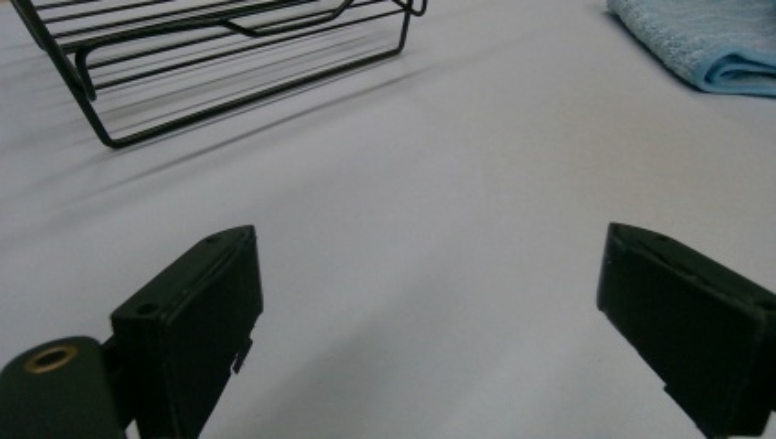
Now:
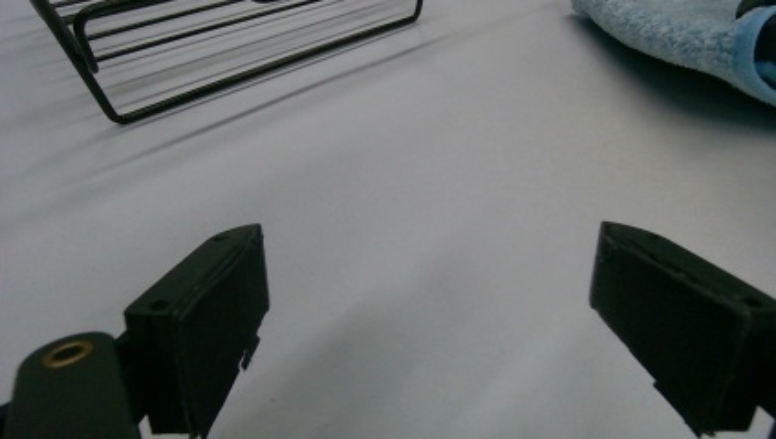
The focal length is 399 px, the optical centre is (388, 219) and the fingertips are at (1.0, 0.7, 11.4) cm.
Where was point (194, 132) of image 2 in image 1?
[186, 157]
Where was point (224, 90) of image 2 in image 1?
[215, 117]
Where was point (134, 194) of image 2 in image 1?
[126, 216]
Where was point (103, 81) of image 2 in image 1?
[99, 107]
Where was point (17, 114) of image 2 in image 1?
[11, 138]
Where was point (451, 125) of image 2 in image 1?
[433, 151]
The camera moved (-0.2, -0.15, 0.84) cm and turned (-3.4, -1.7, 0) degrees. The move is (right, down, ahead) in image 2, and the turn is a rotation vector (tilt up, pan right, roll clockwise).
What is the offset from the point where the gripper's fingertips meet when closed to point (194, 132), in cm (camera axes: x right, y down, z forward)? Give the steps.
In image 1: (186, 157)
Lens distortion: small
Without the rotation = (186, 157) rotated by (3.4, 1.7, 0) degrees = (199, 134)
Shift in x = 199 - 194 = 5 px, too small to triangulate
Depth ~ 19.2 cm
Right of the camera = (x - centre x) * depth / focal length = (194 - 388) * 19.2 / 399 = -9.3 cm
Down from the camera = (y - centre y) * depth / focal length = (132 - 219) * 19.2 / 399 = -4.2 cm
From the fingertips = (right, down, depth) - fingertips = (-9.3, -4.2, 19.2) - (1.0, 0.7, 11.4) = (-10.3, -4.9, 7.8) cm
Is that point where the fingertips would close? no
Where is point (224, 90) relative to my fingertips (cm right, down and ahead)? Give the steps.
In image 1: (215, 117)
Lens distortion: small
Without the rotation = (215, 117) rotated by (3.4, 1.7, 0) degrees = (226, 93)
Shift in y = 93 - 90 = 3 px, too small to triangulate
Depth ~ 21.3 cm
Right of the camera ~ -8.9 cm
Down from the camera ~ -7.0 cm
From the fingertips = (right, down, depth) - fingertips = (-8.9, -7.0, 21.3) - (1.0, 0.7, 11.4) = (-9.9, -7.7, 9.9) cm
Is that point where the fingertips would close? no
